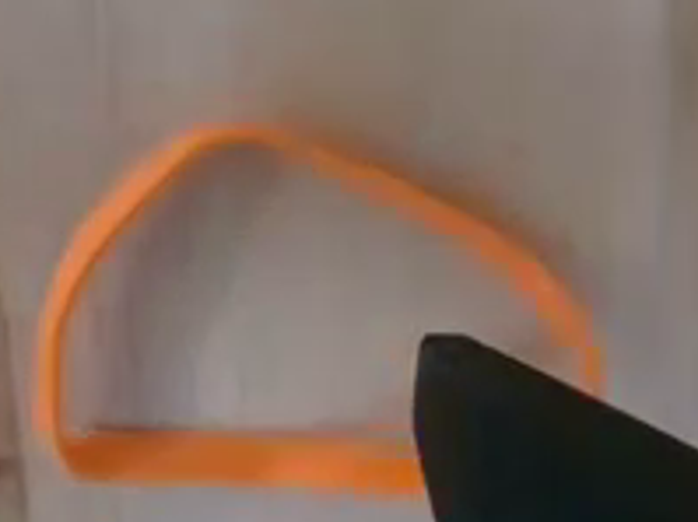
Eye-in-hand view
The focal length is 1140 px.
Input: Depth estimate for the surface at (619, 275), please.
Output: Roughly 0.147 m
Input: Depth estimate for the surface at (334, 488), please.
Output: Roughly 0.151 m
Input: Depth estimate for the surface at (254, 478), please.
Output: Roughly 0.149 m
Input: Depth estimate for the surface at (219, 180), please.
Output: Roughly 0.138 m
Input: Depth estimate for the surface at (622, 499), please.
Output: Roughly 0.078 m
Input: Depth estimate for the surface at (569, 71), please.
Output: Roughly 0.139 m
